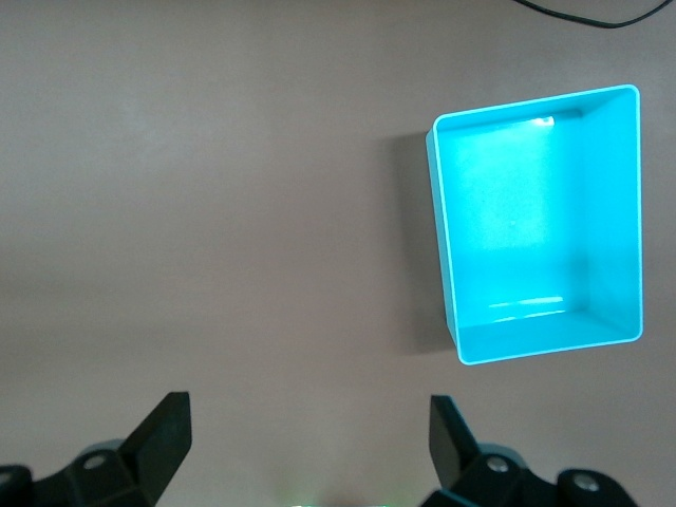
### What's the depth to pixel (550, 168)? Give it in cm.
57.9 centimeters

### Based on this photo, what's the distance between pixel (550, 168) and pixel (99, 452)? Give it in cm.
62.1 centimeters

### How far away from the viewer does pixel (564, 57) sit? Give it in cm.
55.5 centimeters

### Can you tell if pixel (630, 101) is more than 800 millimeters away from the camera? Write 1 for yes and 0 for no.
0

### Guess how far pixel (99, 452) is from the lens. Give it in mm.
110 millimeters

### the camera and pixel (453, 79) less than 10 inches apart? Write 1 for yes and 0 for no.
0

